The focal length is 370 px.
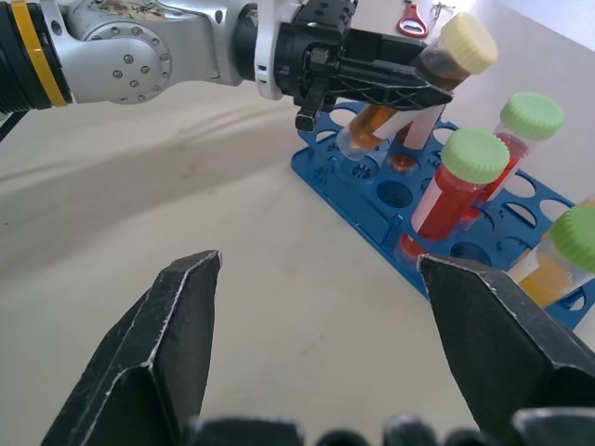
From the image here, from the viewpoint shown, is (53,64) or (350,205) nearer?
(53,64)

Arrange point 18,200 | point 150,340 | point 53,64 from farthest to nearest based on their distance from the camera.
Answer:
point 18,200, point 53,64, point 150,340

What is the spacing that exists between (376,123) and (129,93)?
165 mm

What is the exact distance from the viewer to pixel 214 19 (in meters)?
0.225

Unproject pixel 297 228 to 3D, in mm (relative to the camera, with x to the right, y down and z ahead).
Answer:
(4, 5, 297)

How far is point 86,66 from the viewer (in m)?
0.211

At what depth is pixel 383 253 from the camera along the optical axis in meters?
0.280

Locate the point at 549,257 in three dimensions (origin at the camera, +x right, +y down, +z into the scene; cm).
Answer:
(13.1, 1.8, 18.5)

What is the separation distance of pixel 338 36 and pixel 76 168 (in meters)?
0.233

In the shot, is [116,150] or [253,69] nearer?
[253,69]

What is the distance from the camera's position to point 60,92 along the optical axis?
216 mm

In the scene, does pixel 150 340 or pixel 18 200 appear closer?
pixel 150 340

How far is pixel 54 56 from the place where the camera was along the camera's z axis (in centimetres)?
20.4

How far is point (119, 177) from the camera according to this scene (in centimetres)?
30.3

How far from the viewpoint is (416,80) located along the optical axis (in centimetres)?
21.8

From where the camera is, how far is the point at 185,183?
1.010 feet

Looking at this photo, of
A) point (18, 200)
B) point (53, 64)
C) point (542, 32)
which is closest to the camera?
point (53, 64)

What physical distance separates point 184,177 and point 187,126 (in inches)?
2.57

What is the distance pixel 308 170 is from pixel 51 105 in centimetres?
18.7

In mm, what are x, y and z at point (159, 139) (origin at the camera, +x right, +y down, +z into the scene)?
(-121, -75, 334)

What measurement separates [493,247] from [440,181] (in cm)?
8.3

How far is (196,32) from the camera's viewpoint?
22.7cm

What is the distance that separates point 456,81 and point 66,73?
230mm
